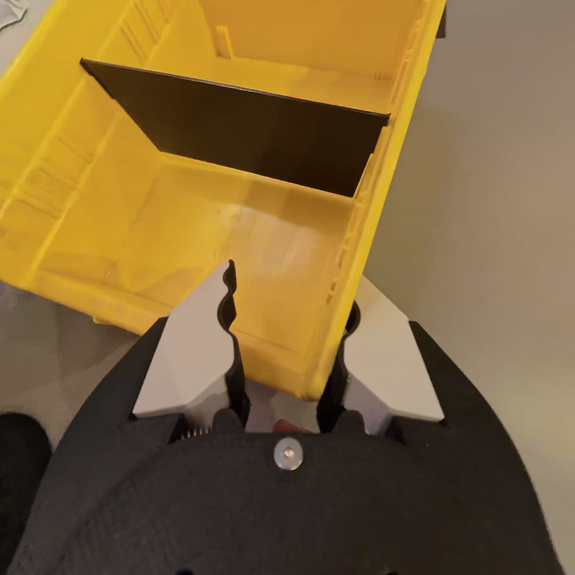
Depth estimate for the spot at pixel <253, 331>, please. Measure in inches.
7.3 in
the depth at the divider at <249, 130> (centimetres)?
16.1 cm
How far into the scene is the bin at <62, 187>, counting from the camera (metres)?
0.165 m
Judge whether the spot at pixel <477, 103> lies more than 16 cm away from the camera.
yep
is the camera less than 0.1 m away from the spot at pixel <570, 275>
nope
